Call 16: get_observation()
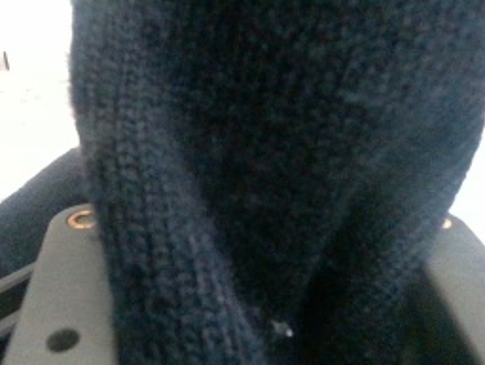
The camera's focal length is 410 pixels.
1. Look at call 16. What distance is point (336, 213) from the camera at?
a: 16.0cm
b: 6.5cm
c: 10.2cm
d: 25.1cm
b
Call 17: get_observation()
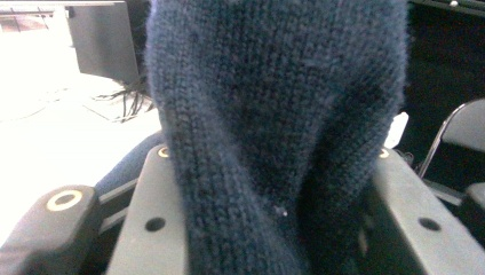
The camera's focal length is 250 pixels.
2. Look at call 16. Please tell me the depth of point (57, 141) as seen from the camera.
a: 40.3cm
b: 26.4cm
a
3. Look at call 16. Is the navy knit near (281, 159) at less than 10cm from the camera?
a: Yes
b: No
a
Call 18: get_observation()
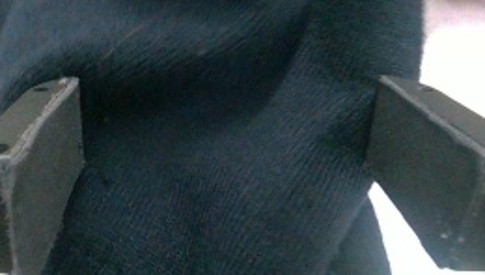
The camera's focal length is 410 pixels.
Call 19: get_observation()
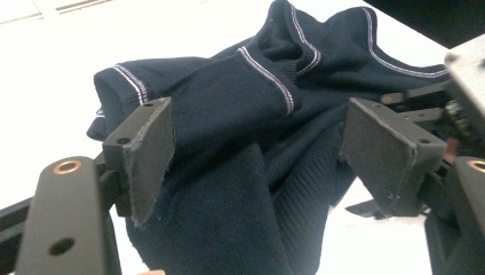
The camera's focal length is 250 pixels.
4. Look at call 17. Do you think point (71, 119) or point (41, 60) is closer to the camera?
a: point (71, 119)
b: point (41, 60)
a
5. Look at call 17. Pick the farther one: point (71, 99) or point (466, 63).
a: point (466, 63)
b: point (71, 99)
b
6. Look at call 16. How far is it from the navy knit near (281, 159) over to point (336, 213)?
1.3cm
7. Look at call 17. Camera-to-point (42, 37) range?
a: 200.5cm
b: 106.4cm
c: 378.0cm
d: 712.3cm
a
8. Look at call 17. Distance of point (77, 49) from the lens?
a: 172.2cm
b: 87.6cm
a
